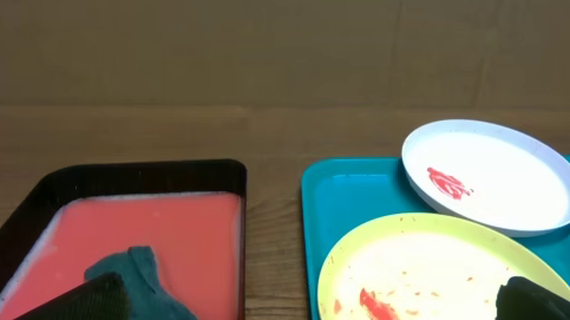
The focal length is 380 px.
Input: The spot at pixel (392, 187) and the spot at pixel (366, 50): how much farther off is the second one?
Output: 16.1 cm
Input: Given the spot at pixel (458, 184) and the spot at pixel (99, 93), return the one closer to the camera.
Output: the spot at pixel (458, 184)
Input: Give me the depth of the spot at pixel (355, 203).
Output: 39.3 cm
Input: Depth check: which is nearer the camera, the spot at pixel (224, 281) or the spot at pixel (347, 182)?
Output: the spot at pixel (224, 281)
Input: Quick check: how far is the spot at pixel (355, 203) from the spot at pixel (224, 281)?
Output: 15.6 cm
